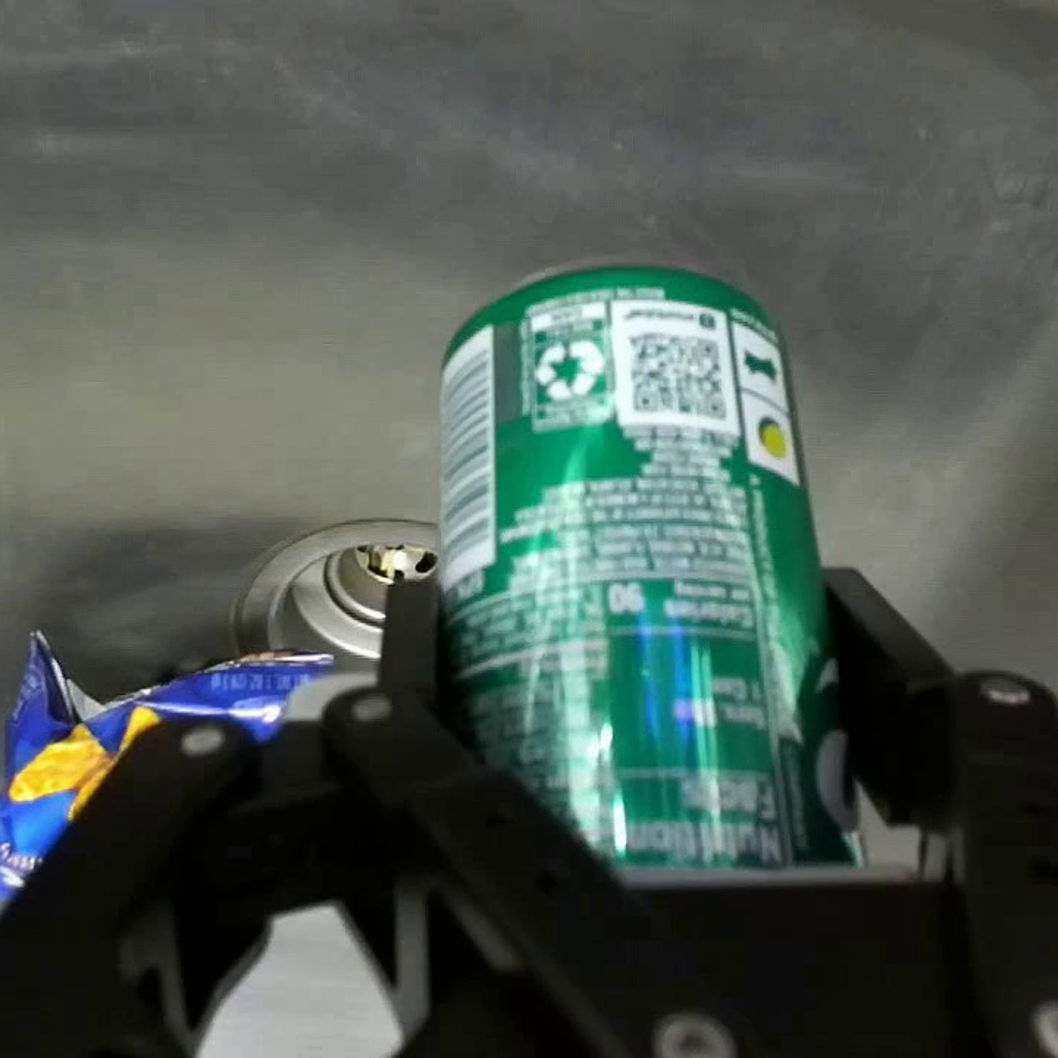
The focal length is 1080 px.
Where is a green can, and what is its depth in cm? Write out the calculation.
Position in the image: (629, 559)
Endpoints: (444, 603), (817, 552)
Span in pixels = √((817 - 444)² + (603 - 552)²) = 376 px
Physical span ≈ 5.2 cm
Depth = focal length × physical span / span in pixels = 1080 × 5.2 / 376 = 14.9 cm
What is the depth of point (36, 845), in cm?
34.5
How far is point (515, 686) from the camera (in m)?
0.136
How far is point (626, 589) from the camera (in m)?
0.136
